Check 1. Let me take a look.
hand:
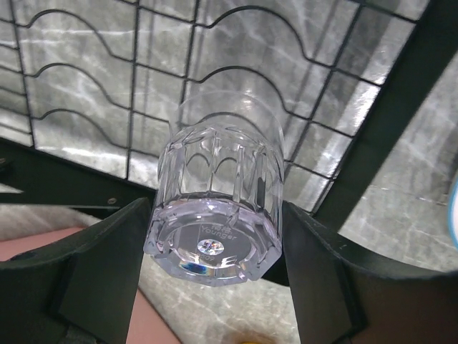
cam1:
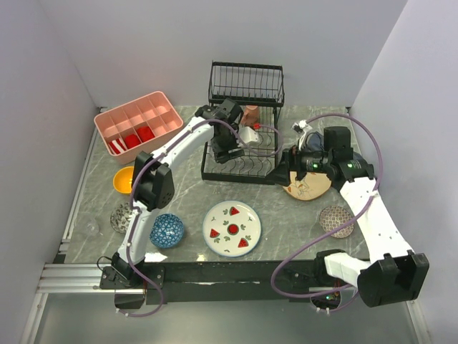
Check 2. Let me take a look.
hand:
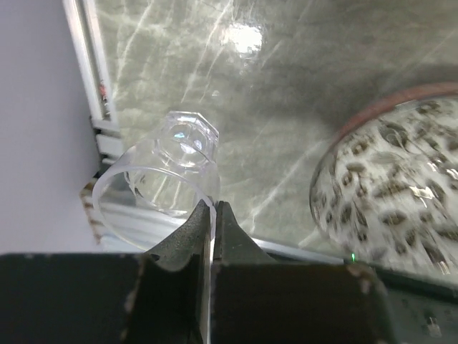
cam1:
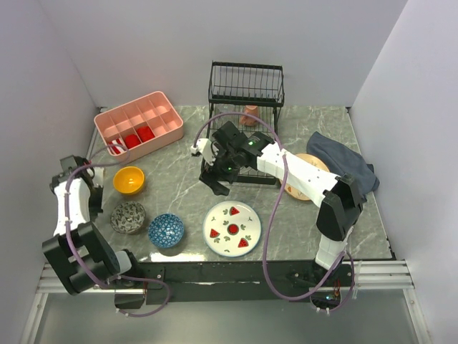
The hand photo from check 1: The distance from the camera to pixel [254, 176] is 5 in.
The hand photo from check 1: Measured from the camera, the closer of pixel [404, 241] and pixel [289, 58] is pixel [289, 58].
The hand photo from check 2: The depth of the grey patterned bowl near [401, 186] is 7 in.
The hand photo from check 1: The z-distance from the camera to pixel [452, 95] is 7 in.
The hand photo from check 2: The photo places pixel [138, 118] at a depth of 9 in.
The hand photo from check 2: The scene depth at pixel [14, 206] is 8 in.
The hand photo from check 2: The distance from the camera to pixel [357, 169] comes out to 7 in.
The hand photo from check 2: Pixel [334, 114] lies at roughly 7 in from the camera.
